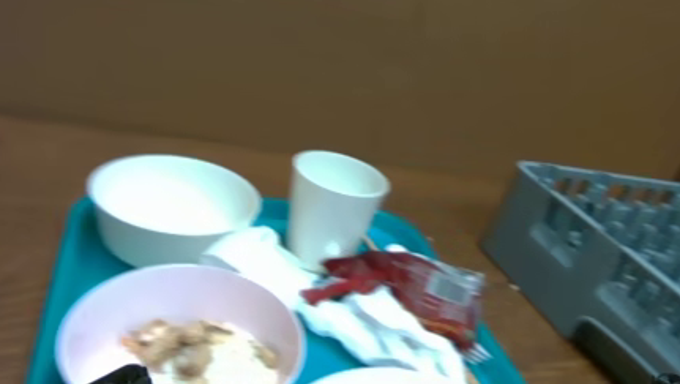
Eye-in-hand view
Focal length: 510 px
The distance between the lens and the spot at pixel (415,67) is 657 millimetres.
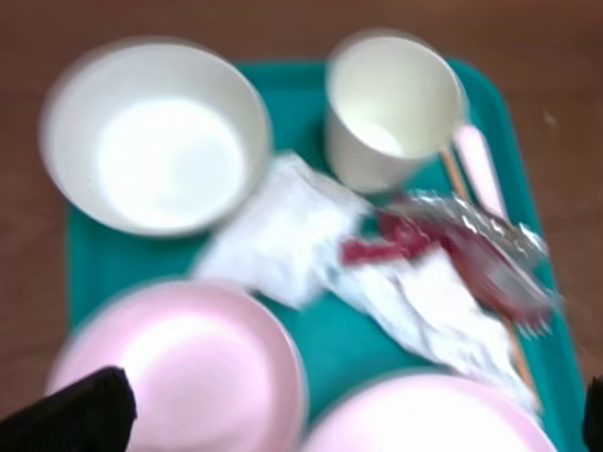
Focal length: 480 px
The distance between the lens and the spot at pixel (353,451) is 278 millimetres.
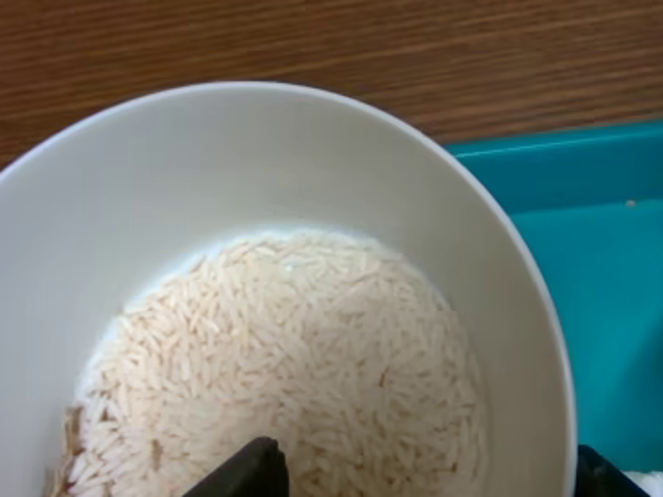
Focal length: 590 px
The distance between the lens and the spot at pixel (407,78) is 166 millimetres.
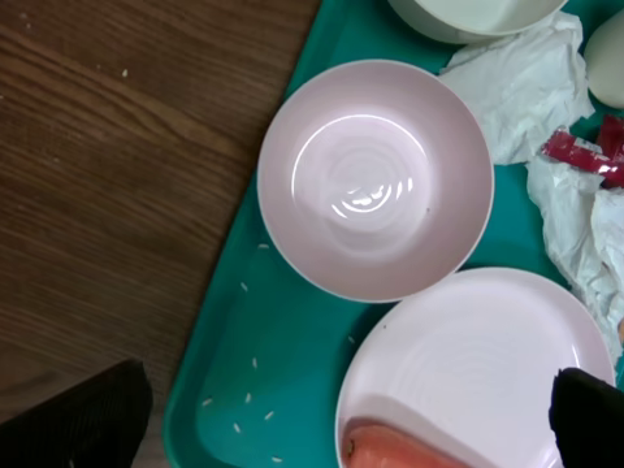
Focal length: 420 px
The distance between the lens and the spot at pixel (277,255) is 251 millimetres.
